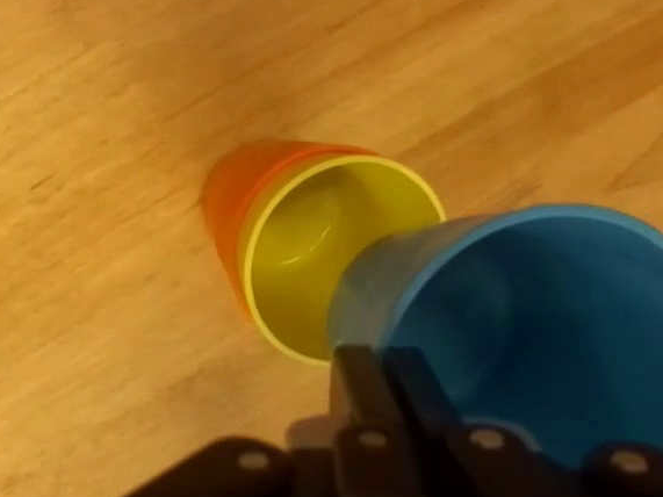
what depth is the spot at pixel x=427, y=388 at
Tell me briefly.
The spot at pixel x=427, y=388 lies at roughly 15.0 cm from the camera.
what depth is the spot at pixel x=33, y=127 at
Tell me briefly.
The spot at pixel x=33, y=127 lies at roughly 35.0 cm from the camera.
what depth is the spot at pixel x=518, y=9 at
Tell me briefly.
The spot at pixel x=518, y=9 lies at roughly 41.8 cm from the camera.
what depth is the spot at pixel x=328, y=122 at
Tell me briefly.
The spot at pixel x=328, y=122 lies at roughly 39.9 cm from the camera.
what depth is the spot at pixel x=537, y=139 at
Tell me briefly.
The spot at pixel x=537, y=139 lies at roughly 44.2 cm from the camera.
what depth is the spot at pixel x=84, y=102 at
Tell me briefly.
The spot at pixel x=84, y=102 lies at roughly 35.6 cm from the camera.
